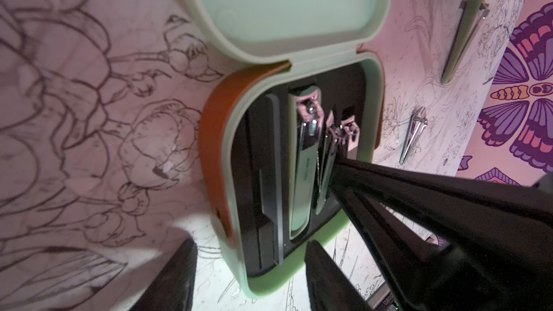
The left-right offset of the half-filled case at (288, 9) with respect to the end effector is 0.013 m to the right.
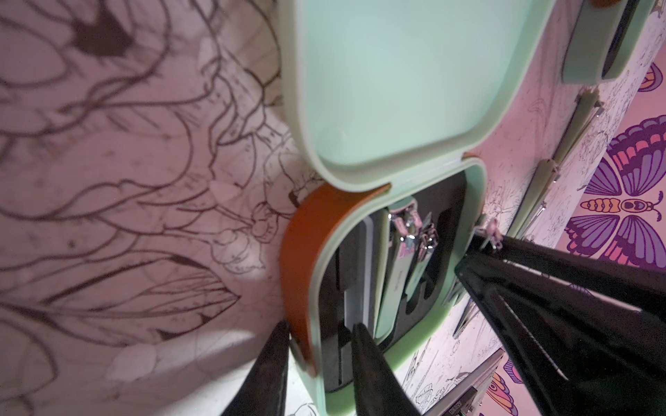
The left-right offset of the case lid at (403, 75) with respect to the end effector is 0.020 m to the right.
